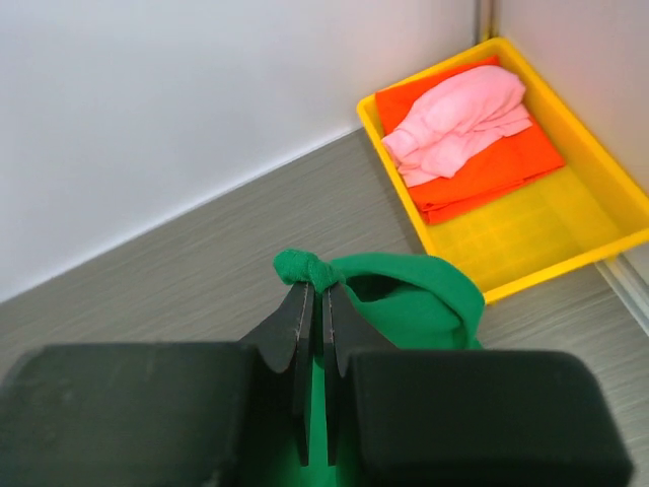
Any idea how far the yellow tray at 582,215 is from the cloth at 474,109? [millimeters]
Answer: 204
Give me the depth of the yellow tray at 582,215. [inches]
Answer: 20.1
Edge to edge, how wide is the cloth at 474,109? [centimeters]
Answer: 11.4
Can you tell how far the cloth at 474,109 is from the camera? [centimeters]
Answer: 56.3
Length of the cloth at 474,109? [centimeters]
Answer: 21.2
